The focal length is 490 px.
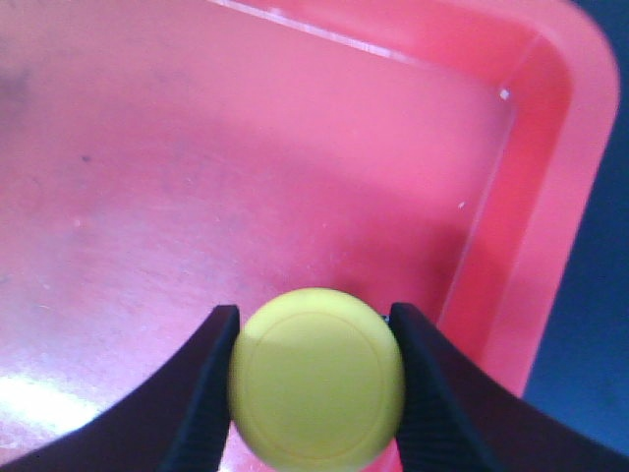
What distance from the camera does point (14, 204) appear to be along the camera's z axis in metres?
0.209

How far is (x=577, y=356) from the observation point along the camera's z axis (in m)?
0.176

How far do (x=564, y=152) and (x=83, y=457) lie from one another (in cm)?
15.6

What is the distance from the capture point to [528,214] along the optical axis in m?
0.158

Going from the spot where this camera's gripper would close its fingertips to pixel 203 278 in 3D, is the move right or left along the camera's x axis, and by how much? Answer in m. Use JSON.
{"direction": "left", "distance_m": 0.044}

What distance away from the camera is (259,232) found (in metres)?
0.195

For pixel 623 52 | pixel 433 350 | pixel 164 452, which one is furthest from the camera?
pixel 623 52

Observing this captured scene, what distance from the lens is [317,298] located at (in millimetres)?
108

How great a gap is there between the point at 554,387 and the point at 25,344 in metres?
0.204

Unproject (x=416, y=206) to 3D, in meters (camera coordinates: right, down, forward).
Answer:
(0.040, -0.005, 0.189)

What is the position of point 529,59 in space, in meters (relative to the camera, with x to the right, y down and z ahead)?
(0.076, -0.057, 0.173)

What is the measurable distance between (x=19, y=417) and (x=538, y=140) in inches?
8.73

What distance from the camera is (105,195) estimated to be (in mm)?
205

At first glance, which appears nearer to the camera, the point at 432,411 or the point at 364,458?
the point at 432,411

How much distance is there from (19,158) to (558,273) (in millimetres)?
216

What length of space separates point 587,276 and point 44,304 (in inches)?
8.30

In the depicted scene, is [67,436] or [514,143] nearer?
[67,436]

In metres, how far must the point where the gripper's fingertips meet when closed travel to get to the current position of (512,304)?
0.068

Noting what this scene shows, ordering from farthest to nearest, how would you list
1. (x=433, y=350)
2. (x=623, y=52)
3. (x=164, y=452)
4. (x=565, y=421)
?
(x=623, y=52), (x=565, y=421), (x=433, y=350), (x=164, y=452)

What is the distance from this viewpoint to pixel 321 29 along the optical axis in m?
0.205

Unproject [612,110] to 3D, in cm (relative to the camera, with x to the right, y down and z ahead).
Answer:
(9.6, -3.5, 15.8)

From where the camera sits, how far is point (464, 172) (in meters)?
0.189

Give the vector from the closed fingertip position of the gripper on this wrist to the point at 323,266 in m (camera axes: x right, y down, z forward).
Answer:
(0.004, -0.012, 0.069)

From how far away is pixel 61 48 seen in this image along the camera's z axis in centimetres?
22.0

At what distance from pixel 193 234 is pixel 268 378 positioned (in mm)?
107

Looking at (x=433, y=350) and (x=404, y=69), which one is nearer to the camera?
(x=433, y=350)

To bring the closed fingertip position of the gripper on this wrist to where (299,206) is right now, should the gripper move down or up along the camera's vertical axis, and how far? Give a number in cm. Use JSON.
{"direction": "up", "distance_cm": 3.6}
